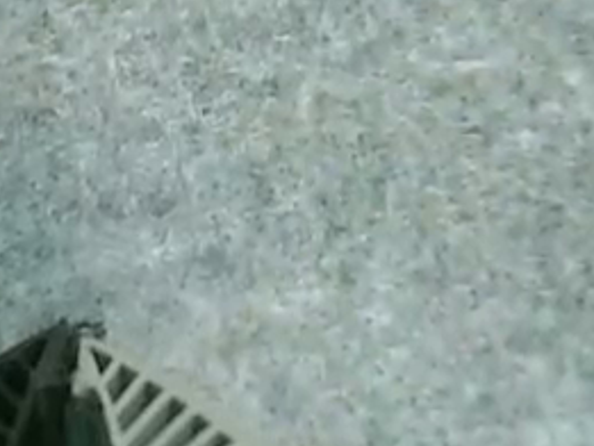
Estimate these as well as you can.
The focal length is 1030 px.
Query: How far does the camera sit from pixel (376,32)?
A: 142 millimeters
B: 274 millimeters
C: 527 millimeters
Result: A
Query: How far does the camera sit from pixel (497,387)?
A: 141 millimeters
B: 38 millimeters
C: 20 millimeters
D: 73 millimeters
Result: A
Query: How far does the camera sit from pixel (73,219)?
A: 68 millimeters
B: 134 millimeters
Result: B
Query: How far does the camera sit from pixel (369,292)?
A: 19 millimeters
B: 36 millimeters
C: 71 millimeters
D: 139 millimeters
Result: D
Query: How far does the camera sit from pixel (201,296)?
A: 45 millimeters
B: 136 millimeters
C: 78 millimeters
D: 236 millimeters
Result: B
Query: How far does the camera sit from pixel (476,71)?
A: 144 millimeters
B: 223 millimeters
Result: A
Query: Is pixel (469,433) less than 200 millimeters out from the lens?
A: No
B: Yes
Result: B
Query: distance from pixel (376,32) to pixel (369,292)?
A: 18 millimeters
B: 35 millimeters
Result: B
